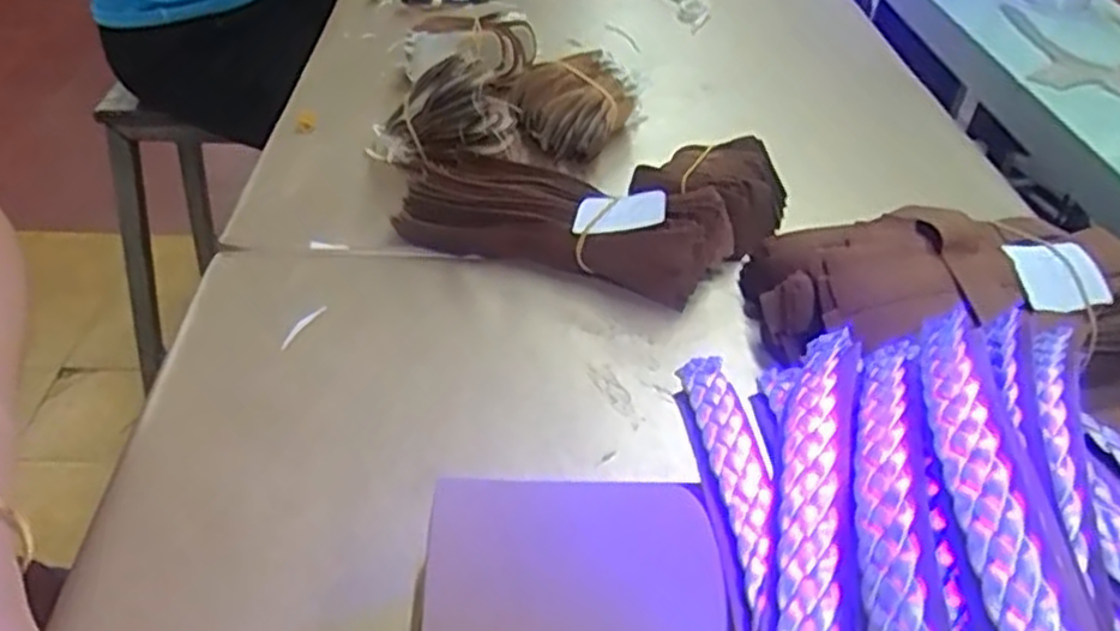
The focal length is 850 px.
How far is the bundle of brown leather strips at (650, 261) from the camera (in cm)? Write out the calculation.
Endpoints: (395, 232), (785, 202)
Actual span ~ 23.9 cm
Span in the image = sqrt((785 - 395)**2 + (232 - 202)**2) = 391 px
Distance from the camera = focal length * actual span / span in the image = 850 * 23.9 / 391 = 52.0 cm
